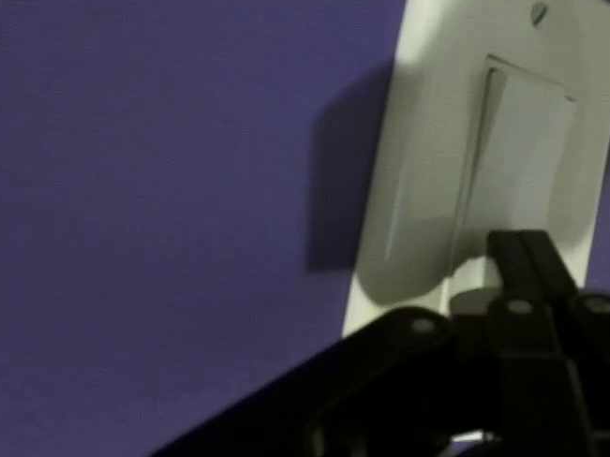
How far does the light switch located at (525, 149) sit from point (197, 190)? Tell me briefly.
Looks like 85mm.
Given point (455, 195) and point (583, 173), return the one farther from the camera. Tell me briefly.
point (583, 173)
Work out how far point (583, 173) is from point (557, 200). Tell me briefly.
Looks like 14mm.
Does the gap between the lens and the light switch located at (525, 149) exceed 300mm? Reply YES or NO.
NO
What is the distance between the camera and point (77, 332)? Tell me briefly.
Roughly 122mm.
I want to know how far point (589, 125) is from the camera. Answer in a sentence.
It's about 185mm away.
What's the 3D distance point (455, 195) to point (589, 125)? Tell me briefly.
About 57mm apart.
I'd like the distance from the camera to point (318, 265). Answer in a sentence.
I'd estimate 147mm.
